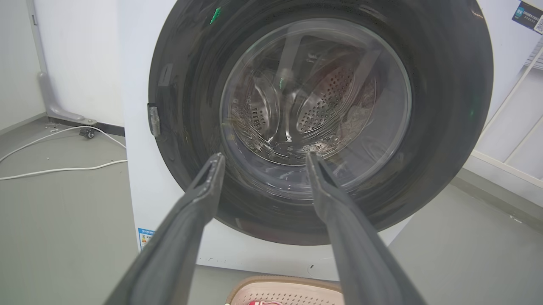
Seen from the camera, point (x=69, y=17) lies further off than point (x=205, y=97) by about 38.0cm.
From the viewpoint, point (x=102, y=127) is farther than point (x=244, y=230) by approximately 49.5cm.
Relative to the camera, point (x=96, y=75) sits at a depth of 79.4cm.
Seen from the camera, point (x=132, y=131) lies at a depth of 35.1cm.
The distance from point (x=244, y=230) to point (x=132, y=131) is 27.8cm.
Seen from the camera, point (x=488, y=96) lies at a depth of 27.6cm.
The direct distance between point (x=488, y=96) and point (x=102, y=127) works out to 124.9cm.
Point (x=96, y=75) and point (x=69, y=17) are 21.1cm apart.
